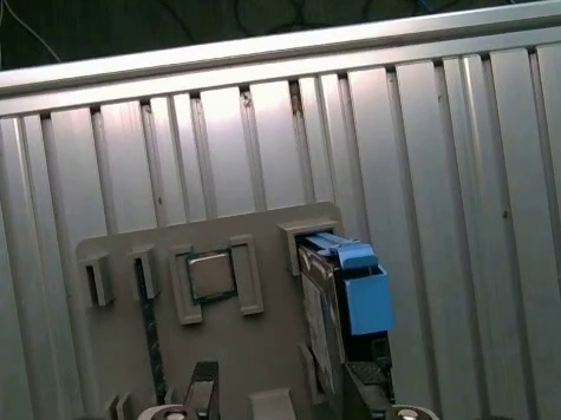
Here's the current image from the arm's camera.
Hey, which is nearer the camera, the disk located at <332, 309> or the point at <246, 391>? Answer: Looks like the disk located at <332, 309>.
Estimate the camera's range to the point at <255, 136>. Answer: About 37.9 cm.
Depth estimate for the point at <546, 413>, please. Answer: Estimated at 40.1 cm.
